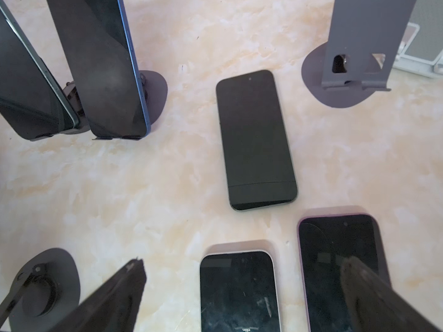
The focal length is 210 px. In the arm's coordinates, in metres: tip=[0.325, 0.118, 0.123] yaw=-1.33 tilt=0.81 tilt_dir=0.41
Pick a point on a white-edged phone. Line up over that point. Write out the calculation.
White-edged phone: pixel (239, 294)
Going straight down, the gripper lands at: (258, 249)
Error right in the picture ≈ -0.019 m
Error up in the picture ≈ -0.035 m
Picture right, in the arm's axes = (cos(yaw), sin(yaw)) = (cos(-1.33), sin(-1.33)) = (0.238, -0.971)
Picture up, in the arm's axes = (-sin(yaw), cos(yaw)) = (0.971, 0.238)
Move = error right × picture right + error up × picture up = -0.019 × (0.238, -0.971) + (-0.035) × (0.971, 0.238) = (-0.039, 0.010) m
Target = tip + move = (0.325, 0.118) + (-0.039, 0.010) = (0.286, 0.128) m
Distance to move = √((-0.039)² + 0.010²) = 0.040 m
Lined up to begin with (within 0.02 m)? 0.040 ≥ 0.02, so no
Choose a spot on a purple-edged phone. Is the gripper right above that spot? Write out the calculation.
Purple-edged phone: pixel (327, 274)
Going straight down, the gripper lands at: (258, 249)
Error right in the picture ≈ 0.059 m
Error up in the picture ≈ -0.018 m
Picture right, in the arm's axes = (cos(yaw), sin(yaw)) = (cos(-1.33), sin(-1.33)) = (0.238, -0.971)
Picture up, in the arm's axes = (-sin(yaw), cos(yaw)) = (0.971, 0.238)
Move = error right × picture right + error up × picture up = 0.059 × (0.238, -0.971) + (-0.018) × (0.971, 0.238) = (-0.003, -0.062) m
Target = tip + move = (0.325, 0.118) + (-0.003, -0.062) = (0.322, 0.056) m
Distance to move = √((-0.003)² + (-0.062)²) = 0.062 m
Lined up (within 0.02 m)? 0.062 ≥ 0.02, so no
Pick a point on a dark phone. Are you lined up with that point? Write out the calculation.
Dark phone: pixel (255, 140)
Going straight down, the gripper lands at: (258, 249)
Error right in the picture ≈ -0.002 m
Error up in the picture ≈ 0.102 m
Picture right, in the arm's axes = (cos(yaw), sin(yaw)) = (cos(-1.33), sin(-1.33)) = (0.238, -0.971)
Picture up, in the arm's axes = (-sin(yaw), cos(yaw)) = (0.971, 0.238)
Move = error right × picture right + error up × picture up = -0.002 × (0.238, -0.971) + 0.102 × (0.971, 0.238) = (0.099, 0.026) m
Target = tip + move = (0.325, 0.118) + (0.099, 0.026) = (0.424, 0.144) m
Distance to move = √(0.099² + 0.026²) = 0.102 m
Lined up (within 0.02 m)? 0.102 ≥ 0.02, so no
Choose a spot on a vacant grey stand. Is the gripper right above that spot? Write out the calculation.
Vacant grey stand: pixel (363, 32)
Going straight down, the gripper lands at: (258, 249)
Error right in the picture ≈ 0.096 m
Error up in the picture ≈ 0.162 m
Picture right, in the arm's axes = (cos(yaw), sin(yaw)) = (cos(-1.33), sin(-1.33)) = (0.238, -0.971)
Picture up, in the arm's axes = (-sin(yaw), cos(yaw)) = (0.971, 0.238)
Move = error right × picture right + error up × picture up = 0.096 × (0.238, -0.971) + 0.162 × (0.971, 0.238) = (0.180, -0.055) m
Target = tip + move = (0.325, 0.118) + (0.180, -0.055) = (0.505, 0.063) m
Distance to move = √(0.180² + (-0.055)²) = 0.188 m
Lined up (within 0.02 m)? 0.188 ≥ 0.02, so no
